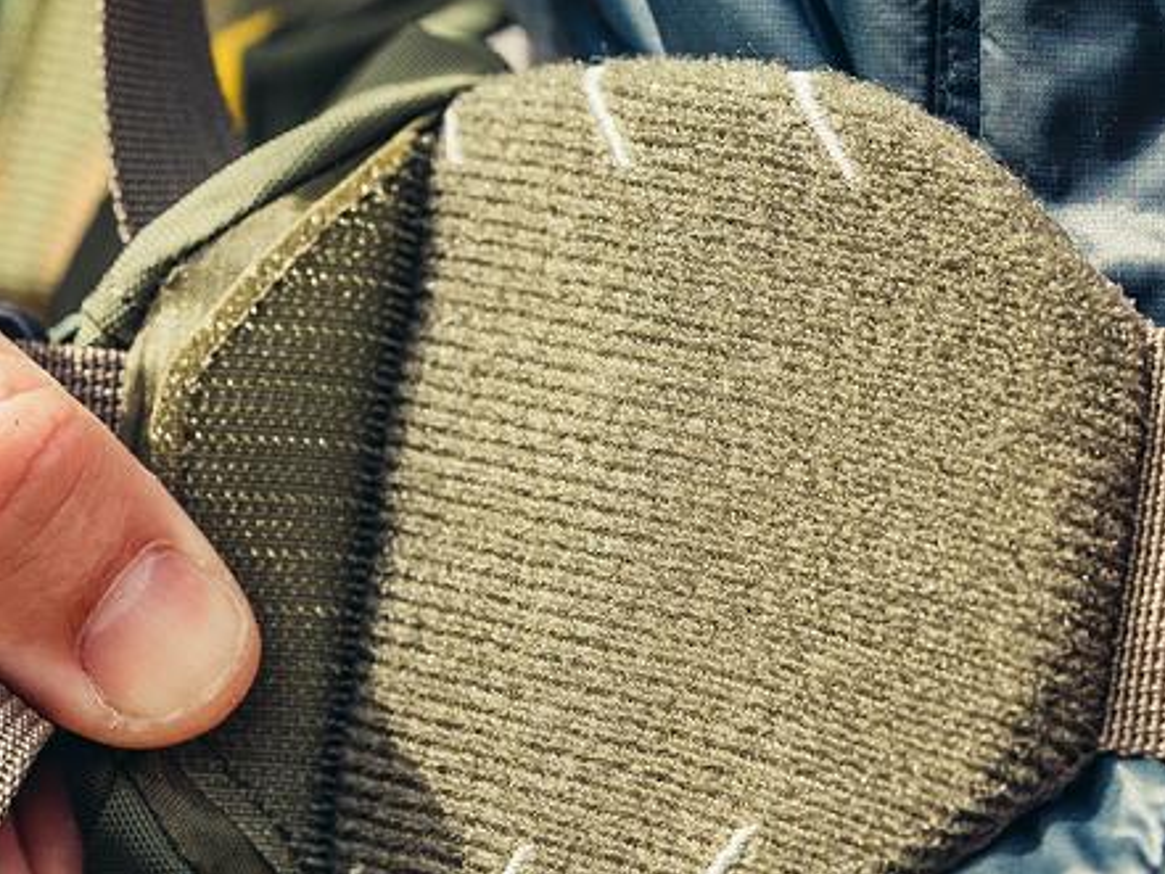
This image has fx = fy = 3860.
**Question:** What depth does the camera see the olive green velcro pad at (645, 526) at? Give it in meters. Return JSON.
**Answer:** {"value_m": 0.361}

